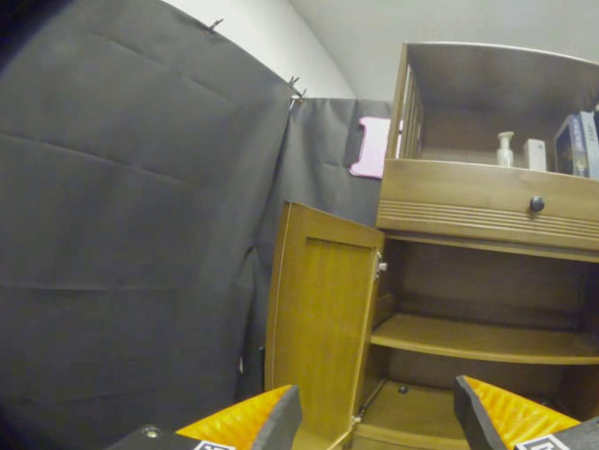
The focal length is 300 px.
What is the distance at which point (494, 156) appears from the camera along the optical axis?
0.751m

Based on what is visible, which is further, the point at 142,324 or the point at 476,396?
the point at 142,324

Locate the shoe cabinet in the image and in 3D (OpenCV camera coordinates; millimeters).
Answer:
(509, 276), at (616, 169, 681)

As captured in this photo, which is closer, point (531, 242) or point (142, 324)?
point (531, 242)

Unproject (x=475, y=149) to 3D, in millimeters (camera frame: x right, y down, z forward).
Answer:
(554, -297, 789)

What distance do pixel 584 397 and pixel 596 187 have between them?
0.600 m

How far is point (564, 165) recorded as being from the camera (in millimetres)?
538

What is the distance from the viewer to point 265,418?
101mm

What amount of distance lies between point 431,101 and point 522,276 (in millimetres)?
731

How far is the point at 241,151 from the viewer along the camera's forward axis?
1185mm

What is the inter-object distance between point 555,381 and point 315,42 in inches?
111.60

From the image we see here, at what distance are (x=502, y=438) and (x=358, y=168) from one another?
1.240 m

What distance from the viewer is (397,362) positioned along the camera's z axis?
778 millimetres

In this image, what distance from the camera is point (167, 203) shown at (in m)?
0.919

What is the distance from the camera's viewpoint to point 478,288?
0.720 meters

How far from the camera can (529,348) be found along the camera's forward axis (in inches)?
15.76

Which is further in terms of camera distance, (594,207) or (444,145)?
(444,145)

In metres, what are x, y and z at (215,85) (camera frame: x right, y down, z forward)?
(-0.389, -0.652, 1.059)
